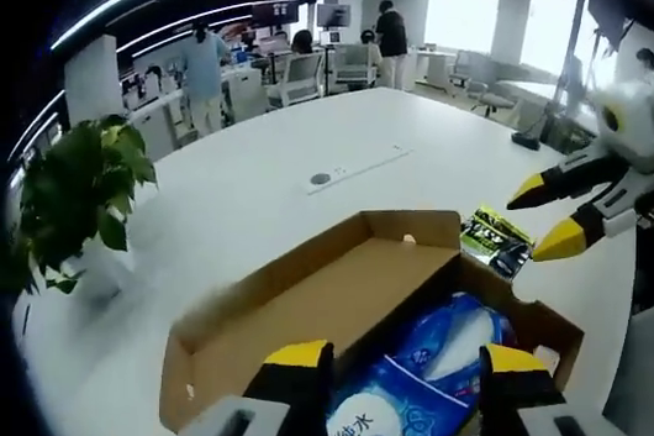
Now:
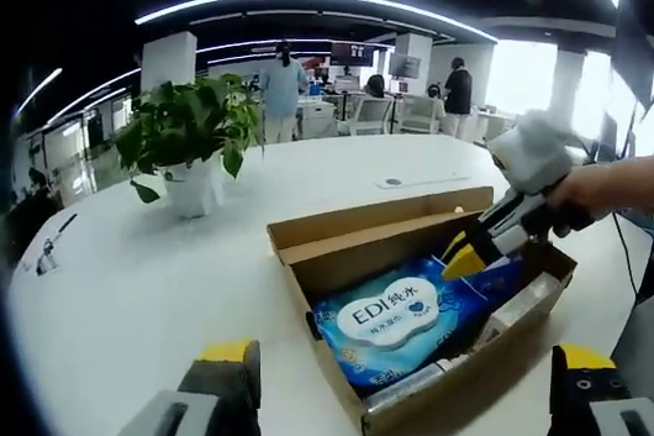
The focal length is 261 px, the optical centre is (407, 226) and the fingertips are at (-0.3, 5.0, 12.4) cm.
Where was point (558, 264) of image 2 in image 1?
[557, 333]
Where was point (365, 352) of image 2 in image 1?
out of view
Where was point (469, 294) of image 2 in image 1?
[441, 404]
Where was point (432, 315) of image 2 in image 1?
out of view
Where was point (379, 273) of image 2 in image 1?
[317, 399]
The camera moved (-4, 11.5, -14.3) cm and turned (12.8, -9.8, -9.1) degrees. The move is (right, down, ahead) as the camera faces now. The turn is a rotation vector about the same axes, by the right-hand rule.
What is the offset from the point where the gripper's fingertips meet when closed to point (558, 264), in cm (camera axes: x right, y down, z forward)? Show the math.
Match in image 1: (557, 333)
Lens distortion: too large to triangulate
Depth: about 28.6 cm
Right of the camera: about 19.0 cm
Down from the camera: about 4.9 cm
Offset = (right, down, depth) - fingertips = (19.0, 4.9, 28.6) - (-0.3, 5.0, 12.4) = (19.3, -0.1, 16.2) cm
Would the fingertips close on that exact spot? no
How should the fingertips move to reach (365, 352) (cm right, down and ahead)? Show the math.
Match in image 1: out of view, so can't triangulate
Depth: about 20.8 cm
Right of the camera: about -3.6 cm
Down from the camera: about 11.1 cm
Offset = (right, down, depth) - fingertips = (-3.6, 11.1, 20.8) - (-0.3, 5.0, 12.4) = (-3.3, 6.1, 8.4) cm
Would the fingertips close on that exact spot? no
